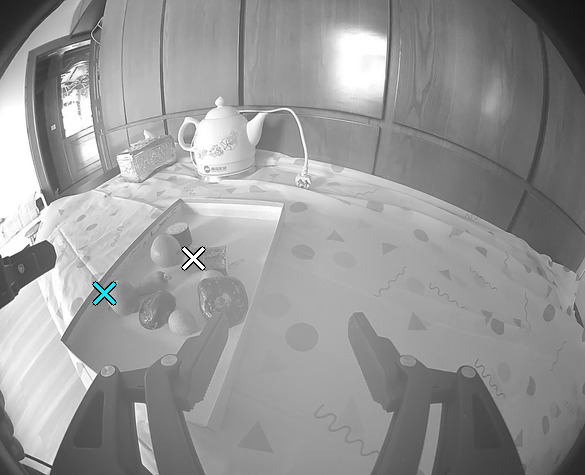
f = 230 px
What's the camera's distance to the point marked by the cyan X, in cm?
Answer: 20.1
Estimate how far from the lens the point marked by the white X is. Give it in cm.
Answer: 24.2
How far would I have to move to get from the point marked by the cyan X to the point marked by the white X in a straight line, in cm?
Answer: 12.6
